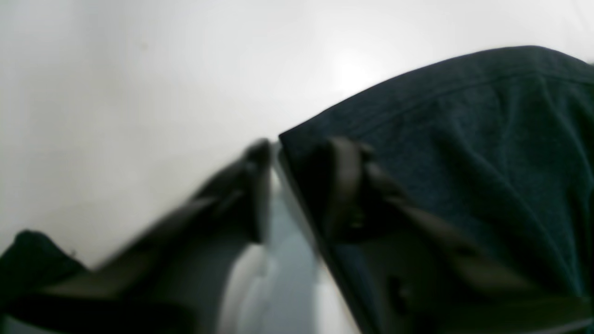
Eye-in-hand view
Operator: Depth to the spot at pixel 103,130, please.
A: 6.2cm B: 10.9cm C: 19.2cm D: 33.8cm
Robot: B
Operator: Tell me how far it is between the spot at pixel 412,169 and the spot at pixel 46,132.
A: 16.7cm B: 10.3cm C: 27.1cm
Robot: A
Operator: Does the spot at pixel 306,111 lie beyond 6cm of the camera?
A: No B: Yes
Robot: B
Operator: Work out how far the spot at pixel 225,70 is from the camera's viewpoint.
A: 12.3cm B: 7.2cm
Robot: A
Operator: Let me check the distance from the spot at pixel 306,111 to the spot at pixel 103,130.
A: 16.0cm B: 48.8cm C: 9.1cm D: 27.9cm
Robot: C
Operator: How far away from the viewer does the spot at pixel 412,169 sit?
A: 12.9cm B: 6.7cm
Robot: A
